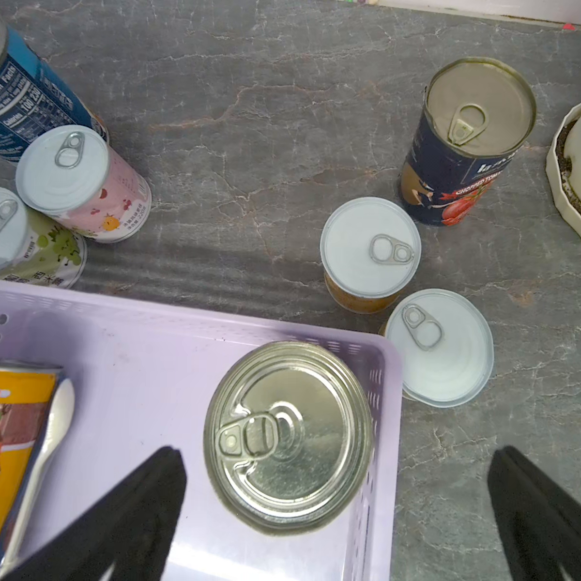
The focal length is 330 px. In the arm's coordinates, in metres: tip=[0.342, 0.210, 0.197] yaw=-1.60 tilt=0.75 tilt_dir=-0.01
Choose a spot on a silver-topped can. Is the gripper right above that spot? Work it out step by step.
Silver-topped can: pixel (287, 420)
Where the gripper would land: (336, 435)
Gap right in the image ~ -0.025 m
Gap up in the image ~ 0.006 m
Image right, in the arm's axes = (cos(yaw), sin(yaw)) = (cos(-1.60), sin(-1.60)) = (-0.029, -1.000)
Image up, in the arm's axes = (-sin(yaw), cos(yaw)) = (1.000, -0.029)
Move = gap right * image right + gap up * image up = -0.025 * (-0.029, -1.000) + 0.006 * (1.000, -0.029) = (0.007, 0.025) m
Goal = tip + move = (0.342, 0.210) + (0.007, 0.025) = (0.349, 0.235) m
Length of the move = sqrt(0.007**2 + 0.025**2) = 0.026 m
Lined up (within 0.02 m)? 0.026 >= 0.02, so no
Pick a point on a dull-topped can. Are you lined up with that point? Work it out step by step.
Dull-topped can: pixel (77, 182)
Where the gripper would land: (336, 435)
Gap right in the image ~ -0.209 m
Gap up in the image ~ 0.166 m
Image right, in the arm's axes = (cos(yaw), sin(yaw)) = (cos(-1.60), sin(-1.60)) = (-0.029, -1.000)
Image up, in the arm's axes = (-sin(yaw), cos(yaw)) = (1.000, -0.029)
Move = gap right * image right + gap up * image up = -0.209 * (-0.029, -1.000) + 0.166 * (1.000, -0.029) = (0.172, 0.204) m
Goal = tip + move = (0.342, 0.210) + (0.172, 0.204) = (0.514, 0.414) m
Length of the move = sqrt(0.172**2 + 0.204**2) = 0.267 m
Lined up (within 0.02 m)? 0.267 >= 0.02, so no
